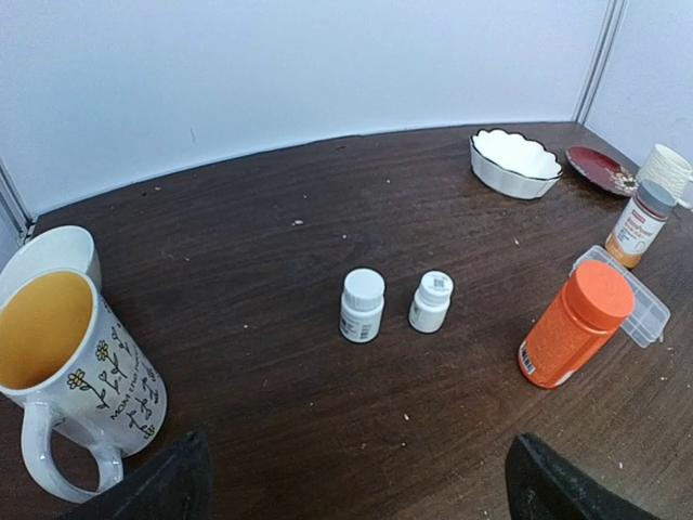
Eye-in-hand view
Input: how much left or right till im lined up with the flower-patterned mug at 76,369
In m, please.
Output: left: 0.142
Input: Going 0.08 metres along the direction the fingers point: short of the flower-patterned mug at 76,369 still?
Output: nope
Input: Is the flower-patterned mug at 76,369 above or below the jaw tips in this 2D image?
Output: above
